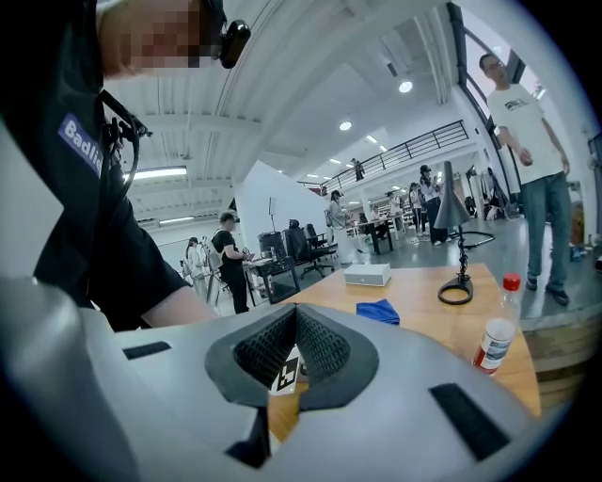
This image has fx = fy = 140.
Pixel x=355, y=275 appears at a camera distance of 79 cm.
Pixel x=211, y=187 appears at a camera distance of 306 cm.
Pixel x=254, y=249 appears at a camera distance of 343 cm.
